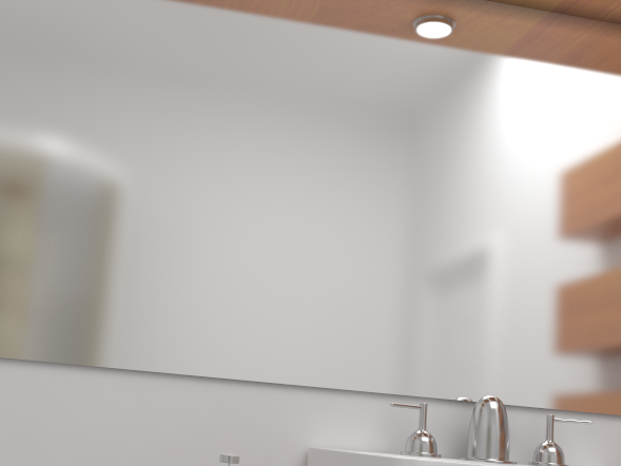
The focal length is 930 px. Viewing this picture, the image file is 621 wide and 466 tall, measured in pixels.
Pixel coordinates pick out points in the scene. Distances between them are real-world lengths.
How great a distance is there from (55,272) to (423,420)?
0.77 metres

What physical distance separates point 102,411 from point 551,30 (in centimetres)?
128

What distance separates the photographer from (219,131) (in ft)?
6.27

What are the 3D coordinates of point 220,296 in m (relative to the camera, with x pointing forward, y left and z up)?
(1.84, 0.18, -0.13)

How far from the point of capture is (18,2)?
1.87 meters

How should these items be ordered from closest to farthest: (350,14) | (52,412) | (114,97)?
(52,412) → (114,97) → (350,14)

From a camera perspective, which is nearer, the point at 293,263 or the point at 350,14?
the point at 293,263

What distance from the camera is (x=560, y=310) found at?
6.59 ft

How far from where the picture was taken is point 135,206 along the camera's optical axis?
72.5 inches

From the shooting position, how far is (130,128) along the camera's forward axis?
1.87m

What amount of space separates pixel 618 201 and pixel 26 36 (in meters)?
1.30

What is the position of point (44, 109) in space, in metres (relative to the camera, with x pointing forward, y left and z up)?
(1.84, 0.52, 0.24)

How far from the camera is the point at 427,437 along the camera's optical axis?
180 cm

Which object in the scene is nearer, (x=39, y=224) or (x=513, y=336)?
(x=39, y=224)

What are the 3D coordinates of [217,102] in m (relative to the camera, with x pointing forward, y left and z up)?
(1.92, 0.19, 0.27)

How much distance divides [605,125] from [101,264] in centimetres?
115

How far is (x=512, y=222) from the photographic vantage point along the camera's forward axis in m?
2.02

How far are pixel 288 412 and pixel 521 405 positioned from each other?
19.5 inches

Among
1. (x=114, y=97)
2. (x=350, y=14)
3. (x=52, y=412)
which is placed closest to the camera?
(x=52, y=412)

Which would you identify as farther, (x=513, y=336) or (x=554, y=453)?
(x=513, y=336)

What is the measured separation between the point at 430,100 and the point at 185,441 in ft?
2.90

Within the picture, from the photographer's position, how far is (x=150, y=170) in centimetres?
186

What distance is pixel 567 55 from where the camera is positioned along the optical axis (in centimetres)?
213
